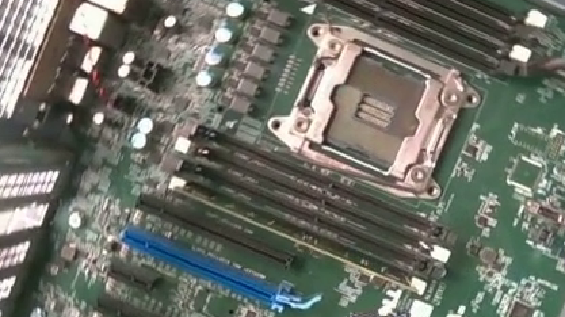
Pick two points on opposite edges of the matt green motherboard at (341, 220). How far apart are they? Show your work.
Actual span ≈ 28.7 cm
Opposite edges: (89, 122), (561, 307)
Apparent span = √((561 − 89)² + (307 − 122)²) = 507 px
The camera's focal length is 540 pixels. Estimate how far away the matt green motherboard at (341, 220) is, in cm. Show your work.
Depth = focal length × actual span / apparent span = 540 × 28.7 / 507 = 30.6 cm
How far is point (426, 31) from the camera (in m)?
0.299
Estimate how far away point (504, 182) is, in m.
0.303
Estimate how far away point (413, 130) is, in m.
0.298
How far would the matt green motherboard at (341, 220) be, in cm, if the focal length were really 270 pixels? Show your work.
Depth = focal length × actual span / apparent span = 270 × 28.7 / 507 = 15.3 cm
